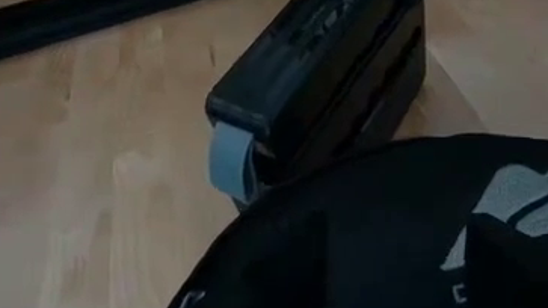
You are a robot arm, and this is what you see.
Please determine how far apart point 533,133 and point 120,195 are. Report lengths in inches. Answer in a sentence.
Measured in 3D, the distance from point 533,133 to point 120,195 is 11.5 inches.
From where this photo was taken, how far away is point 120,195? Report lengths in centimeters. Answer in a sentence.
Along the camera's viewing axis, point 120,195 is 36.8 centimeters out.
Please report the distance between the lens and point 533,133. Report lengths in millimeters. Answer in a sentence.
The camera is separated from point 533,133 by 305 millimeters.
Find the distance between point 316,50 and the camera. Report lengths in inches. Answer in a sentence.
The depth of point 316,50 is 9.0 inches.
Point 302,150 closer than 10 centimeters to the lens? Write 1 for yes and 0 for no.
0
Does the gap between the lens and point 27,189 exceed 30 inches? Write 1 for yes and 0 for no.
0
